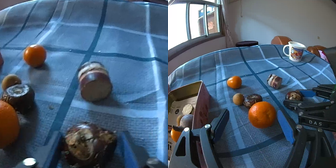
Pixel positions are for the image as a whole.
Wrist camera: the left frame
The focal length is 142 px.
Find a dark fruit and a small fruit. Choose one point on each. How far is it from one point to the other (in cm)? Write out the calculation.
Dark fruit: pixel (90, 149), depth ≈ 9.4 cm
Small fruit: pixel (11, 81), depth ≈ 15.5 cm
Gap across the image ≈ 11.3 cm
Depth gap = 15.5 - 9.4 = 6.1 cm
Straight-line distance = √(gap across the image² + depth gap²) = √(11.3² + 6.1²) = 12.8 cm
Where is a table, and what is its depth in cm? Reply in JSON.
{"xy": [164, 101], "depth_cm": 14.1}
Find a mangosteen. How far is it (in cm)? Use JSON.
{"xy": [18, 97], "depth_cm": 13.4}
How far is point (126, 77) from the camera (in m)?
0.178
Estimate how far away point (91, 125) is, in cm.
10.8
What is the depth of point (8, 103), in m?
0.131
